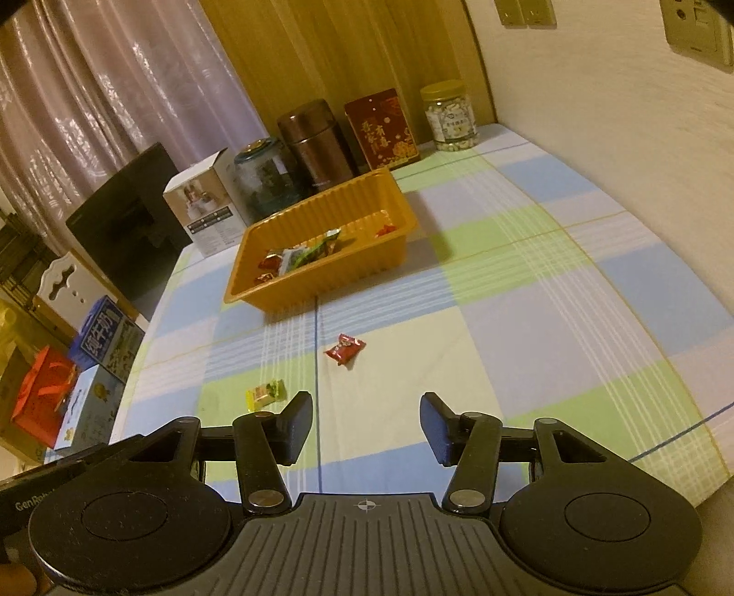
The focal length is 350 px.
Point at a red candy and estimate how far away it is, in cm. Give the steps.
Location: (344, 350)
Edge pixels: (335, 360), (354, 337)
Span in pixels = √((354 − 335)² + (360 − 337)²) = 30 px
True span ≈ 3.3 cm
Depth = focal length × true span / span in pixels = 350 × 3.3 / 30 = 38.5 cm
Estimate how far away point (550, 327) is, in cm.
30.7
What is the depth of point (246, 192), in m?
0.647
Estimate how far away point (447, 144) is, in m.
0.628
